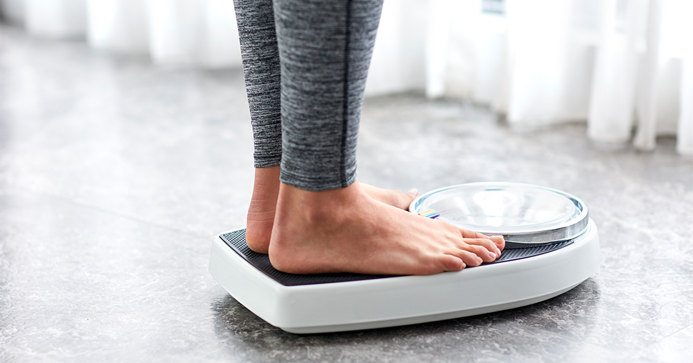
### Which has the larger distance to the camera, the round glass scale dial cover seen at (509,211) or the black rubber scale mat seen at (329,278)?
The round glass scale dial cover

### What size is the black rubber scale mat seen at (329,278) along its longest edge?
Approximately 323 millimetres

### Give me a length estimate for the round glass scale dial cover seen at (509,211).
Approximately 187 millimetres

